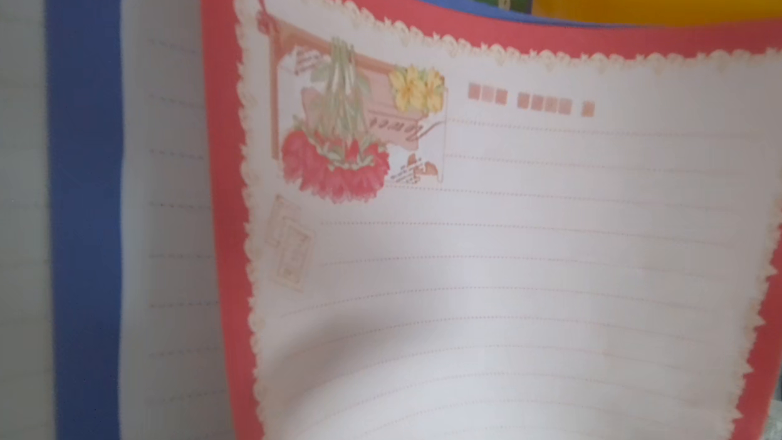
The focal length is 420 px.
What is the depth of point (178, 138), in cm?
7.9
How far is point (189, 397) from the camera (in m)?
0.09
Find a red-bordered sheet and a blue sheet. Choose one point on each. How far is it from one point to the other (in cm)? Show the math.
Red-bordered sheet: at (505, 278), depth ≈ 12.6 cm
Blue sheet: at (83, 212), depth ≈ 7.3 cm
Offset in the image plane ≈ 8.5 cm
Depth offset = 12.6 - 7.3 = 5.3 cm
Straight-line distance = √(offset in the image plane² + depth offset²) = √(8.5² + 5.3²) = 10.0 cm
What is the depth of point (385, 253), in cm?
10.9
